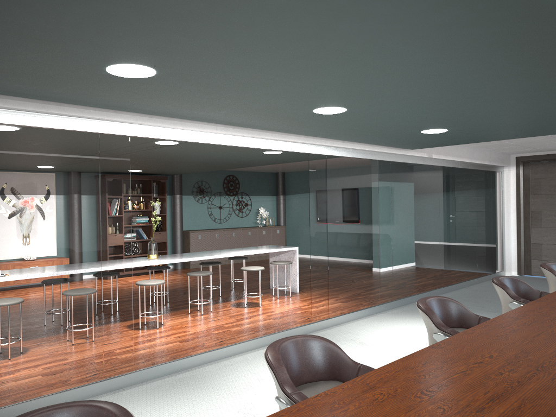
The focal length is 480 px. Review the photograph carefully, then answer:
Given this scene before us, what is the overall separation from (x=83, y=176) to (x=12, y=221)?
0.55m

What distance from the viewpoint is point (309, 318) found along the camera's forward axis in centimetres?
567

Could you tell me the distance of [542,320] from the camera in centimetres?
252

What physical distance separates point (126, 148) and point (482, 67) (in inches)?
98.1

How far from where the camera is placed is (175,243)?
34.3ft

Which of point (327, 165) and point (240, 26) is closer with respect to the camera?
point (240, 26)

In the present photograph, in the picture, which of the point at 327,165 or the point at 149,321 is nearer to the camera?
the point at 327,165

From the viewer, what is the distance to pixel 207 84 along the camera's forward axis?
9.08 ft

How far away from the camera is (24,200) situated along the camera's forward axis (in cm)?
312

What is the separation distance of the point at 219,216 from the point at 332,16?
9906mm

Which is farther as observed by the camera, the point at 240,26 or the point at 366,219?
the point at 366,219

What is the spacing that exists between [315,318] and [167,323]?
5.66 feet

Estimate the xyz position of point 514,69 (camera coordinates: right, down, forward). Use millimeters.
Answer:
(1258, -738, 2561)

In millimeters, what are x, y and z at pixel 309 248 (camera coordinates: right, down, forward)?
(796, 1018, 12284)

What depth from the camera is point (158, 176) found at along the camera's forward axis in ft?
32.2

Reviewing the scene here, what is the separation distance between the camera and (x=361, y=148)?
18.2 feet

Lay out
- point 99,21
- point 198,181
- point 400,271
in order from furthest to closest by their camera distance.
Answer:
point 198,181
point 400,271
point 99,21

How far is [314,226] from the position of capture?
511cm

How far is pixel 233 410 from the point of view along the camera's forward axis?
315 cm

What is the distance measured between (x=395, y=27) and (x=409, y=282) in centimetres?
499

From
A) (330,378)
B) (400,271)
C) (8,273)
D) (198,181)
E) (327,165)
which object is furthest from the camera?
(198,181)

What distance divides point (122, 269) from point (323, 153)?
2.52 m

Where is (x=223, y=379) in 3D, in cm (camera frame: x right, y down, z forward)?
(-42, 132, 371)
